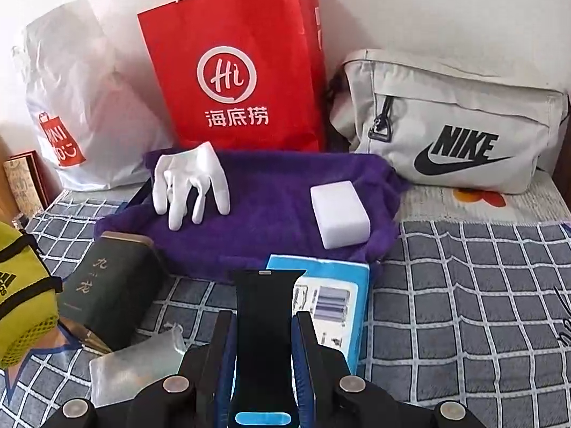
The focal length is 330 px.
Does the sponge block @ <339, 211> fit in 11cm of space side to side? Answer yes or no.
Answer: Yes
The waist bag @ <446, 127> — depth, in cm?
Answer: The camera is 35.8cm from the waist bag @ <446, 127>.
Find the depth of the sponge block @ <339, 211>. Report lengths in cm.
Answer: Somewhere near 34.4cm.
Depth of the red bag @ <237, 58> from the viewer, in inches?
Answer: It's roughly 15.2in from the lens.
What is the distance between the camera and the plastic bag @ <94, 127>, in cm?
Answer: I'd say 42.1cm.
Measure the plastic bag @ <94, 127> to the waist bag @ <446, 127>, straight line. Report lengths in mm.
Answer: About 484mm.
